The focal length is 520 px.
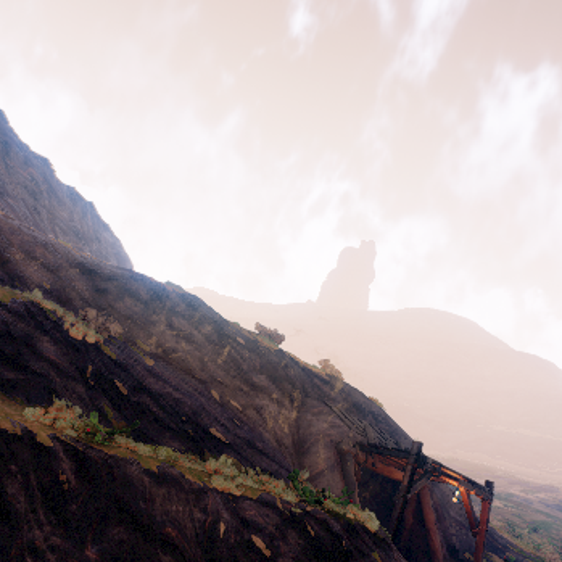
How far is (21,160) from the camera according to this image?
3628cm

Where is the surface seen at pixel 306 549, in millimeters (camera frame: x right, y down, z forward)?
(404, 4329, 7870)

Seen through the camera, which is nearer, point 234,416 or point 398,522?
point 234,416

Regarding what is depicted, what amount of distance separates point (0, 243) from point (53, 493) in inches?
397

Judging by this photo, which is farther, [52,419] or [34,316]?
[34,316]

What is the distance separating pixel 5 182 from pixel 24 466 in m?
31.1

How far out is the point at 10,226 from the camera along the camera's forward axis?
14930 mm

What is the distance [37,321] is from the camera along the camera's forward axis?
33.8 feet

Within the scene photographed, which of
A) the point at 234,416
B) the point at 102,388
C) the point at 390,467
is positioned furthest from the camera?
the point at 390,467

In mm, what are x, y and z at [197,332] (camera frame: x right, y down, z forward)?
(-2761, 1726, 16354)

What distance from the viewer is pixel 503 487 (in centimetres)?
6800

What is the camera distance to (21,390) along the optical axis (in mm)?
8130

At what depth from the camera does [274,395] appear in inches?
634

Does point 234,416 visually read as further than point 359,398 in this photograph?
No

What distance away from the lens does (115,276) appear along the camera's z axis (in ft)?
52.0

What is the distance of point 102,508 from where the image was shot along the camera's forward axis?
6148 mm

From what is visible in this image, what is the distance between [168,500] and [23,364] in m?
3.95

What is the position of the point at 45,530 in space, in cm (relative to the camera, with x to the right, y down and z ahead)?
(-283, 300, 553)

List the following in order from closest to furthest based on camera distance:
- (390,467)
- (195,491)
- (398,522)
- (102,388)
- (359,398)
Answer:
(195,491) → (102,388) → (398,522) → (390,467) → (359,398)

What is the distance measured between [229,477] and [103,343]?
485 cm

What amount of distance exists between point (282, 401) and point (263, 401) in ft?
3.63

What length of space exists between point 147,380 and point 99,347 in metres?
1.35

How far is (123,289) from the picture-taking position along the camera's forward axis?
1553 centimetres
